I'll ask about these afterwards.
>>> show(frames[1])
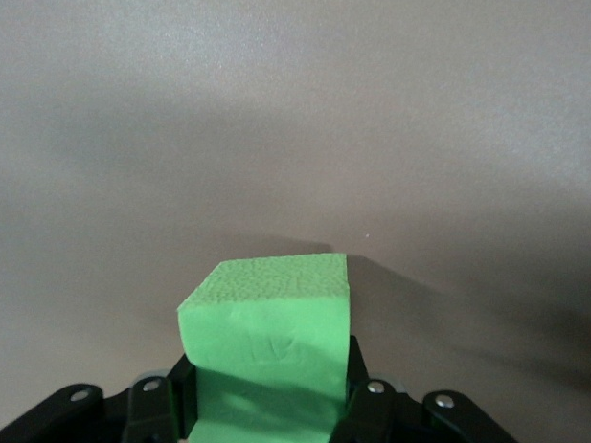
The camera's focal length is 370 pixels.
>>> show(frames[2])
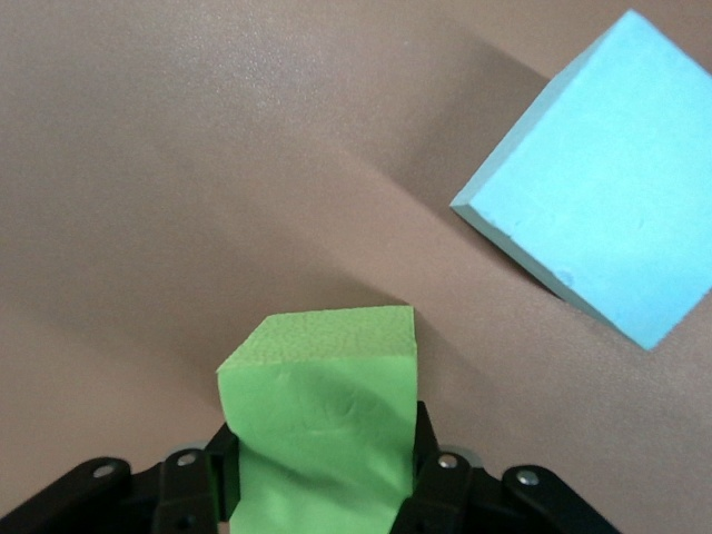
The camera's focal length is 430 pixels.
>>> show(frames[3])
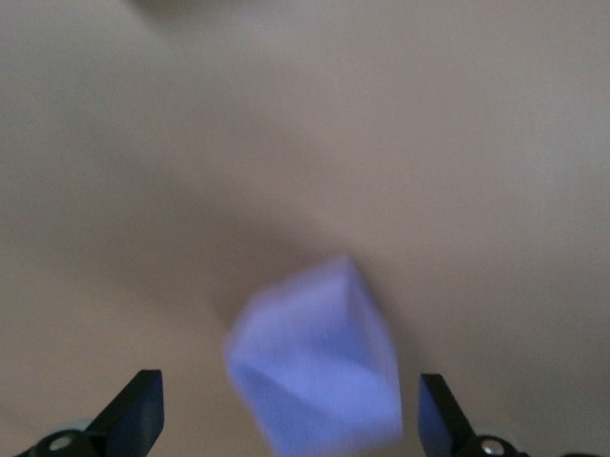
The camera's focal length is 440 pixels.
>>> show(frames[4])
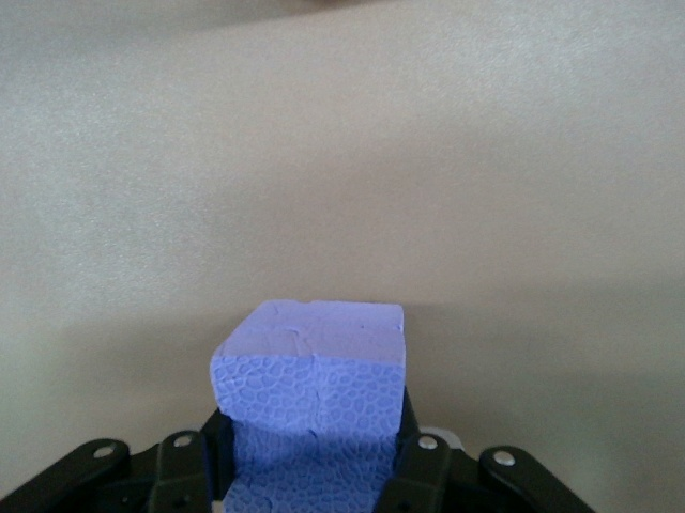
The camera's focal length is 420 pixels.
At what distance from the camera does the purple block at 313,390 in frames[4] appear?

0.120m

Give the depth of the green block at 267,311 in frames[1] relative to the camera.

0.121m

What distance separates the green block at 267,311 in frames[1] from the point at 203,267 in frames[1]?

0.093m

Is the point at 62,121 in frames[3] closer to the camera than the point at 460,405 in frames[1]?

no

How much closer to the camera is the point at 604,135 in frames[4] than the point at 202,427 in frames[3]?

0.069m

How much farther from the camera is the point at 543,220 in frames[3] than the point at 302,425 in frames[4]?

0.085m

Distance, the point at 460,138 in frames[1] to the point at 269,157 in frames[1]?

0.090m

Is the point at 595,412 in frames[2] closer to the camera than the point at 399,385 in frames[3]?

yes

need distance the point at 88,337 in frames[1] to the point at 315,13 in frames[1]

0.224m

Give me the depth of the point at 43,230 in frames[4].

0.211m

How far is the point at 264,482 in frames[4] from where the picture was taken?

0.127m

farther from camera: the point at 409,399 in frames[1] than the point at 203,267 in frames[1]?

no

